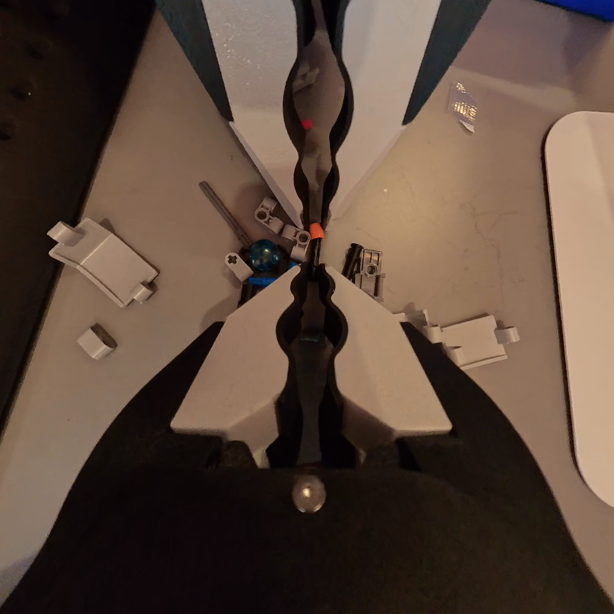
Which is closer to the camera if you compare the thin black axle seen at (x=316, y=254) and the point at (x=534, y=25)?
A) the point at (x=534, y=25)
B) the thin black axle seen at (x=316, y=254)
B
